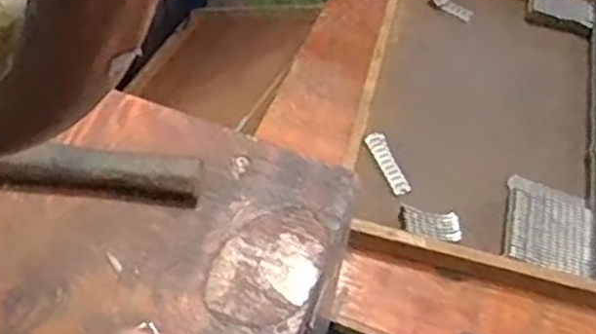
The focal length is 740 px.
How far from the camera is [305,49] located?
0.836m

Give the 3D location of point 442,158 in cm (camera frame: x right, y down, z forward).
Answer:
(14.7, -0.9, 74.8)

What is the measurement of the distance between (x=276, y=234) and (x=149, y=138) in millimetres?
104

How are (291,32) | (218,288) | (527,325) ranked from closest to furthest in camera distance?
(218,288) < (527,325) < (291,32)

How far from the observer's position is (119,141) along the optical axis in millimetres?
464

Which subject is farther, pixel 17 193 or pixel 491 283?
pixel 491 283

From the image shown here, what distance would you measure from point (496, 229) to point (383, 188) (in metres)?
0.113

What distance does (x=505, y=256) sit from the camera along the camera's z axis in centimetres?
66.1

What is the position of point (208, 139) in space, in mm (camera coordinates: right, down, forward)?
(-56, -17, 465)

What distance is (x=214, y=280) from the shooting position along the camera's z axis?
0.410 metres

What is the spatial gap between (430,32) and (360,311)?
36.1 cm

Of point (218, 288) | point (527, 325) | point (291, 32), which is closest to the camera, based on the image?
point (218, 288)

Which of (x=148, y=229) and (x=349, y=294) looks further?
(x=349, y=294)

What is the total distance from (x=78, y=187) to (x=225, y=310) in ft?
0.385

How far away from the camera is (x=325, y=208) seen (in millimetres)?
443

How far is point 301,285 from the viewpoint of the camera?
0.411 meters

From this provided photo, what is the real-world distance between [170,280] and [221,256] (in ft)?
0.103

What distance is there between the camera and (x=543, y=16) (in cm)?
86.9

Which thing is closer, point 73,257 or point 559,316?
point 73,257

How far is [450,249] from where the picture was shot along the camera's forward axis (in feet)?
2.174

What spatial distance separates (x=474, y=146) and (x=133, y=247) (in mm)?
450

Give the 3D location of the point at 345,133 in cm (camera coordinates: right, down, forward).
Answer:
(4.9, -3.4, 75.6)

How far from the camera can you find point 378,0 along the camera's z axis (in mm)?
874
